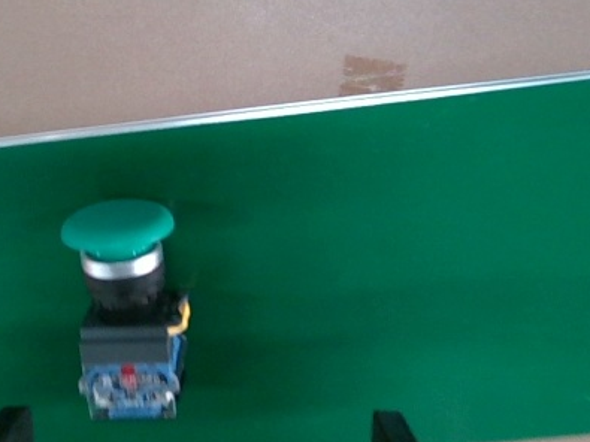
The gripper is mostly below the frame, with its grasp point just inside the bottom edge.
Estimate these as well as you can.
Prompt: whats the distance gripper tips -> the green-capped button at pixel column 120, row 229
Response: 0.075 metres

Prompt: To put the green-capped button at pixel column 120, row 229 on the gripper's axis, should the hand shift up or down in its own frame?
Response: up

